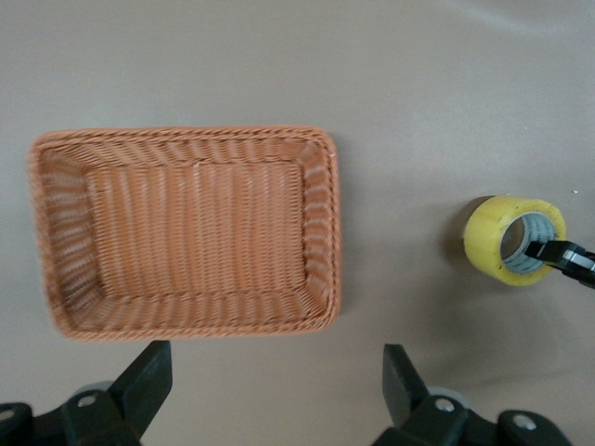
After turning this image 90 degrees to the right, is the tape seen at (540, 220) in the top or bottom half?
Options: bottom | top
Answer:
bottom
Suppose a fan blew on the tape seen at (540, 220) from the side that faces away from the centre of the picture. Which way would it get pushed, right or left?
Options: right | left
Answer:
left
